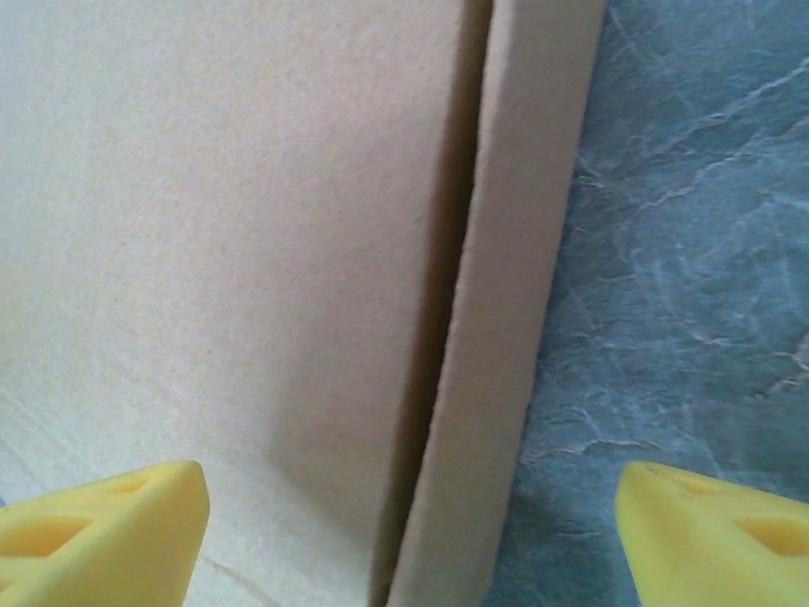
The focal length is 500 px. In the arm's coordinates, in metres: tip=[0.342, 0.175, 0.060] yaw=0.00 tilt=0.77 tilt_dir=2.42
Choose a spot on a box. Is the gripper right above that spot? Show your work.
Box: pixel (285, 211)
Where the gripper would land: (417, 482)
Gap right in the picture ≈ -0.031 m
Gap up in the picture ≈ 0.055 m
Picture right, in the arm's axes = (cos(yaw), sin(yaw)) = (cos(0.00), sin(0.00)) = (1.000, 0.000)
Picture up, in the arm's axes = (-sin(yaw), cos(yaw)) = (0.000, 1.000)
Move = gap right × picture right + gap up × picture up = -0.031 × (1.000, 0.000) + 0.055 × (0.000, 1.000) = (-0.031, 0.055) m
New position = tip + move = (0.342, 0.175) + (-0.031, 0.055) = (0.311, 0.230) m
Distance to move = √((-0.031)² + 0.055²) = 0.063 m
Lined up (within 0.02 m)? 0.063 ≥ 0.02, so no
